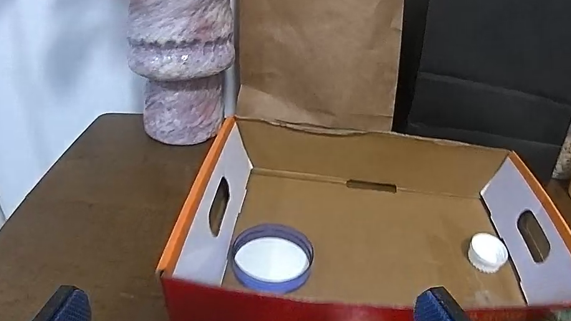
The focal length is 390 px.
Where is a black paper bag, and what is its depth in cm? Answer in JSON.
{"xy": [501, 7], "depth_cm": 33.6}
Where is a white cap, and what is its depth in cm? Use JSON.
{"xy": [487, 254], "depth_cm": 30.3}
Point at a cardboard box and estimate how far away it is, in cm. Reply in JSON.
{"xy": [390, 209], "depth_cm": 38.4}
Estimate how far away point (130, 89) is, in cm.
56.0
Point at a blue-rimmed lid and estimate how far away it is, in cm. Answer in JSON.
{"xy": [269, 257], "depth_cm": 31.5}
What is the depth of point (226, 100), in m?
0.526
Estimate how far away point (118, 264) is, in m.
0.310
